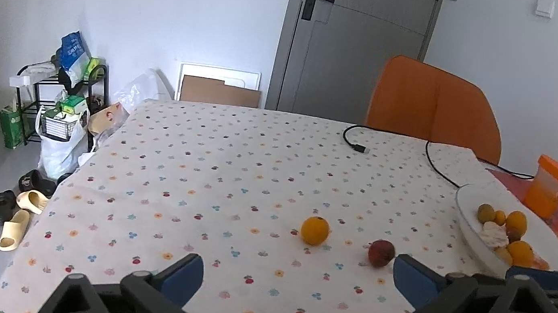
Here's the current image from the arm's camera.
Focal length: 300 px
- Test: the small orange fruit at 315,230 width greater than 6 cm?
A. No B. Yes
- A
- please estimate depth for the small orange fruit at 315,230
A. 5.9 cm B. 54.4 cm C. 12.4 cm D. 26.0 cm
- D
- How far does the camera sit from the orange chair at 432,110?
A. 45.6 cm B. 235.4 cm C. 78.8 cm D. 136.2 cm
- C
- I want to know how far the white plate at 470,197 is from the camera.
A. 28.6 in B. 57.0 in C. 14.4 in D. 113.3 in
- C
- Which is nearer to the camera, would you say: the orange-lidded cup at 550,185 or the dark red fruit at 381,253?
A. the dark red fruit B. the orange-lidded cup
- A
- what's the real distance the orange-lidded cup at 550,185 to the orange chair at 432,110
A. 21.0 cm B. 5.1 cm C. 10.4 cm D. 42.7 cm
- D
